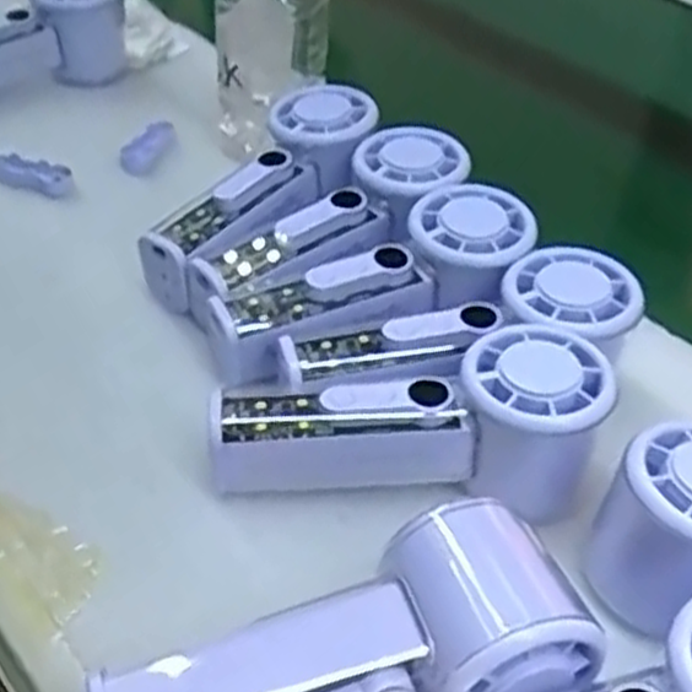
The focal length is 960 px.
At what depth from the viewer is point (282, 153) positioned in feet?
1.623

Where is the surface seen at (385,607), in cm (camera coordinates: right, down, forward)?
(1.3, 8.5, 31.1)

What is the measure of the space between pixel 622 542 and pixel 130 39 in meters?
0.486

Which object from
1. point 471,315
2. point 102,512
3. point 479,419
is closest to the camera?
point 479,419

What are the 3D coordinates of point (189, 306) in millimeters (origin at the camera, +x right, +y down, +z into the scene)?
(-74, -19, 458)

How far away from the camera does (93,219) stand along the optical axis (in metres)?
0.563

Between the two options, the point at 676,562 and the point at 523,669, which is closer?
the point at 523,669

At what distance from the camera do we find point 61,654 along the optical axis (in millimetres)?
320

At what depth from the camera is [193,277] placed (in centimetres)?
44.2

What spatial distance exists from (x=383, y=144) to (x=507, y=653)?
11.19 inches

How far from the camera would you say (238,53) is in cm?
54.7

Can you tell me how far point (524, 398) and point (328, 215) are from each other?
157mm

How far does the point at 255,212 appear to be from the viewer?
48.0 cm

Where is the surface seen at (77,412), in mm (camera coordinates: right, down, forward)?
(-189, 47, 674)

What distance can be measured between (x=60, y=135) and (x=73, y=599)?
0.426 m

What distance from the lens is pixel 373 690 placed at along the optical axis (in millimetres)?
288

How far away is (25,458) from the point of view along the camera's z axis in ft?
2.321

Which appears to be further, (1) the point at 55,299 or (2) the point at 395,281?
(1) the point at 55,299

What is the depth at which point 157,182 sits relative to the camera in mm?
576

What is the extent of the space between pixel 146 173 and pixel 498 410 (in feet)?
0.996

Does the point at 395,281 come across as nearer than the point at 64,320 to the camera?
Yes

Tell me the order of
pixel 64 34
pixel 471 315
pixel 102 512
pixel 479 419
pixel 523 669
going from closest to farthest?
pixel 523 669
pixel 479 419
pixel 471 315
pixel 64 34
pixel 102 512

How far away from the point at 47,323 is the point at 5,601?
32.1cm
